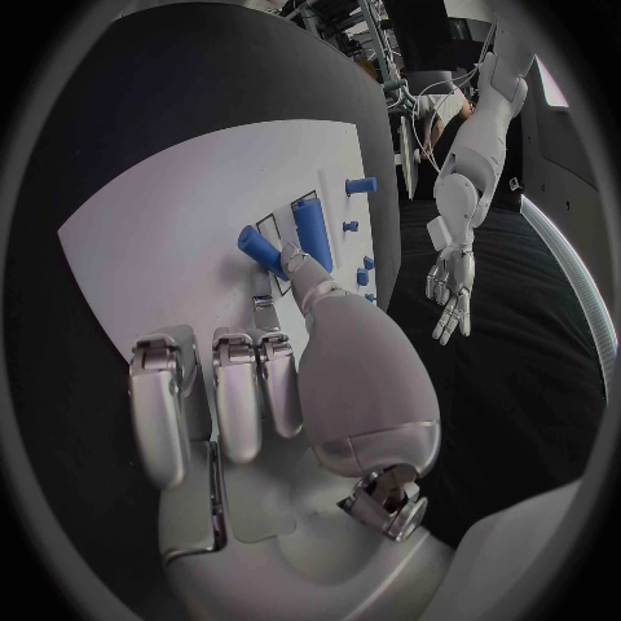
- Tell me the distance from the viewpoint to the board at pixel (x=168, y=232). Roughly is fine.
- 3 in.
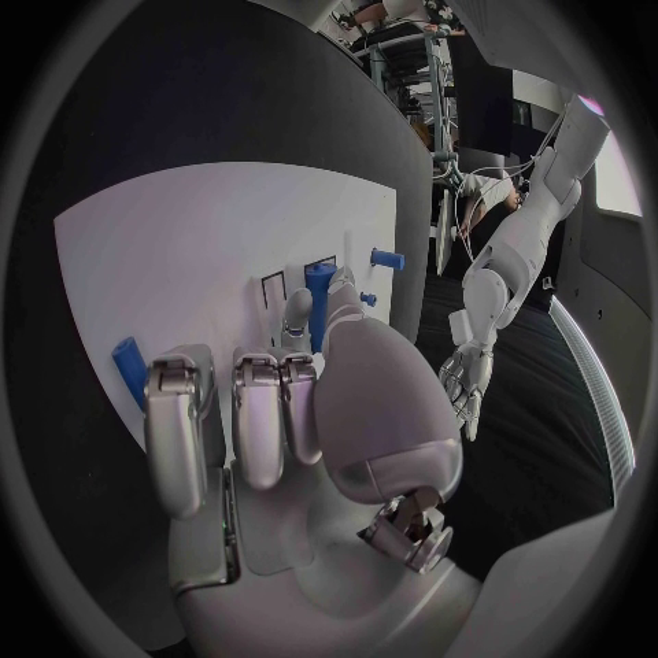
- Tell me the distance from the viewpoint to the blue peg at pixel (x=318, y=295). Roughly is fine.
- 6 in.
